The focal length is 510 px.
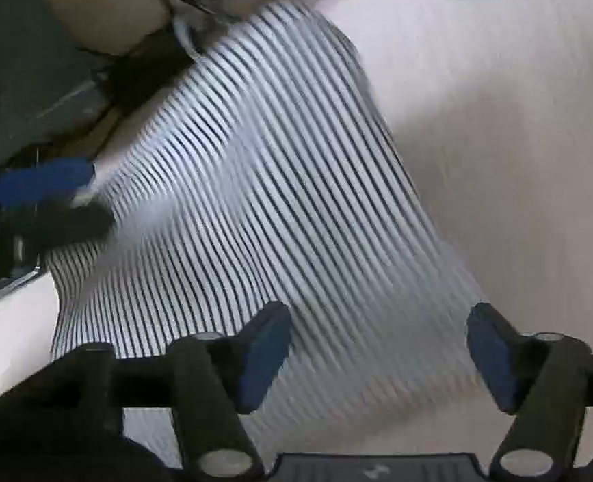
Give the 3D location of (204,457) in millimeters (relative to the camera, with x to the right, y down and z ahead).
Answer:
(-13, 28, 63)

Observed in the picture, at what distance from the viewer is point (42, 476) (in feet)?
0.182

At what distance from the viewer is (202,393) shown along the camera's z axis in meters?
0.077

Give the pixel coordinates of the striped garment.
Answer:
[262,182]

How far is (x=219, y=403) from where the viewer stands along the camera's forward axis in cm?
7.5

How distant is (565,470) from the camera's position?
54 millimetres

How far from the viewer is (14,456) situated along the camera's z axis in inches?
2.29

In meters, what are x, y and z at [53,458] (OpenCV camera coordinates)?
(-0.033, 0.029, 0.059)

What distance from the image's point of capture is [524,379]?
0.085m

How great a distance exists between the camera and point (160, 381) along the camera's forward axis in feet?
0.280

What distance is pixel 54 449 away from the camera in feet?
0.200
